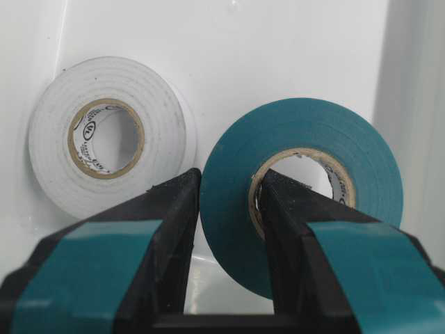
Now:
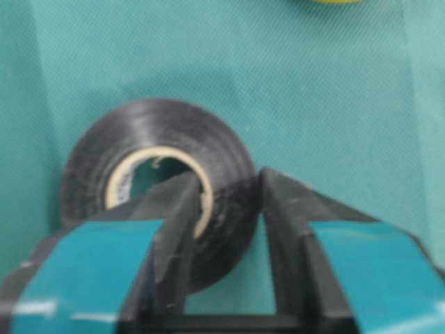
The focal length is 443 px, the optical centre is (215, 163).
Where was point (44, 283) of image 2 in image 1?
moved
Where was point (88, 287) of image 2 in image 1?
moved
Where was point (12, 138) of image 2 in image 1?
out of view
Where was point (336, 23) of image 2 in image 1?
out of view
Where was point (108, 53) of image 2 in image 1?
out of view
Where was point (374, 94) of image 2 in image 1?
out of view
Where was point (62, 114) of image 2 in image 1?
out of view
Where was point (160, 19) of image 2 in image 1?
out of view
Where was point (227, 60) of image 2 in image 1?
out of view
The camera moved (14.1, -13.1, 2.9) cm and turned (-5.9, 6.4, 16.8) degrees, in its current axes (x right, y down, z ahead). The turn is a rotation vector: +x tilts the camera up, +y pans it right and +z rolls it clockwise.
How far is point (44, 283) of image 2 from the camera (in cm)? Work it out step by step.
Same point in image 1: it moved, so can't triangulate
Depth by eye ≈ 9.1 cm
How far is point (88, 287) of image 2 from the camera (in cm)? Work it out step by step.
Same point in image 1: it moved, so can't triangulate
Depth by eye ≈ 9.0 cm
